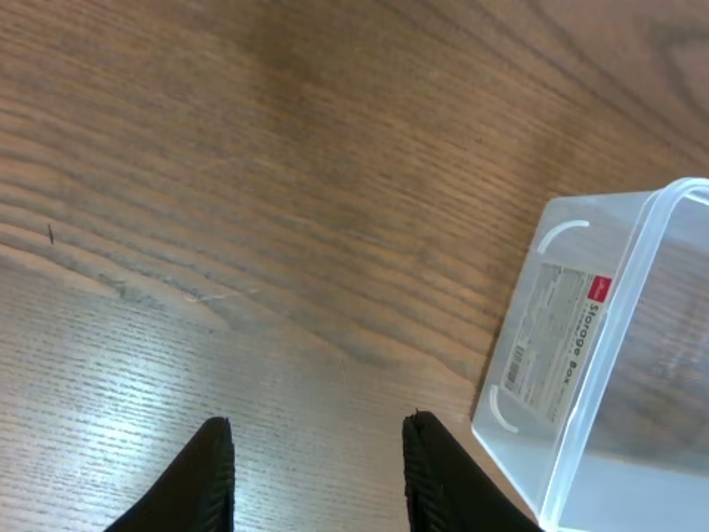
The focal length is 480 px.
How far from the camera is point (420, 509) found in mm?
85

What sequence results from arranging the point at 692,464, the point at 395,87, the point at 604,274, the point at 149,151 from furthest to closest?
the point at 692,464 → the point at 395,87 → the point at 149,151 → the point at 604,274

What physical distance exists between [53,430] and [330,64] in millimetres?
248

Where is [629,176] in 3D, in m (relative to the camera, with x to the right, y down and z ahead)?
(0.181, -0.059, 0.317)

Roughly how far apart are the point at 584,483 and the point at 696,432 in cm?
10.1

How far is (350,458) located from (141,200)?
196 millimetres

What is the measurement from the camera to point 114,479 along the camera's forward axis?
0.868 feet

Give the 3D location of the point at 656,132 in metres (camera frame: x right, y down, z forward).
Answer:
(0.198, -0.088, 0.317)

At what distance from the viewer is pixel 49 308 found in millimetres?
243

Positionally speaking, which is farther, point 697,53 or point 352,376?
point 697,53

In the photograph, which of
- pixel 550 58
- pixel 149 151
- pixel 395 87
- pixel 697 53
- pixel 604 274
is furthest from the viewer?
pixel 697 53

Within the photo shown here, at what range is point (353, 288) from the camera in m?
0.28

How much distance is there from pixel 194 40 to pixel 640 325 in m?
0.34

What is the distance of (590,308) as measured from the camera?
0.737ft

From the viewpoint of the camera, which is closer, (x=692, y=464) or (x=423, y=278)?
(x=423, y=278)

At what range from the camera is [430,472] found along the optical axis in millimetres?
73

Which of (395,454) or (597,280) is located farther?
(395,454)

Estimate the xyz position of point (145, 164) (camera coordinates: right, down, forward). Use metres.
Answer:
(-0.108, -0.052, 0.244)

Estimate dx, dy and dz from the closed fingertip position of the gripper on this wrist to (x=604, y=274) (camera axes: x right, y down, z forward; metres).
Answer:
(0.117, -0.030, 0.124)

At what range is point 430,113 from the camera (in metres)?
0.28

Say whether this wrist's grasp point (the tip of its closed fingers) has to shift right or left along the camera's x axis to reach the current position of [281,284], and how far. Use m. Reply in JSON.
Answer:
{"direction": "left", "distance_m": 0.038}

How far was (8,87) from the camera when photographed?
0.732 feet

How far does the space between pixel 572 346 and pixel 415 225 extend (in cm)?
10.7

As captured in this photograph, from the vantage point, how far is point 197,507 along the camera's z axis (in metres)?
0.07

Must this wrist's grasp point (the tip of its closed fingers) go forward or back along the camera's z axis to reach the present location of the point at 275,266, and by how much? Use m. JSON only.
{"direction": "forward", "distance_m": 0.173}

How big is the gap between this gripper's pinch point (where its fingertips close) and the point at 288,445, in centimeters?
20.9

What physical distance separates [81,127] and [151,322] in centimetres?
10.5
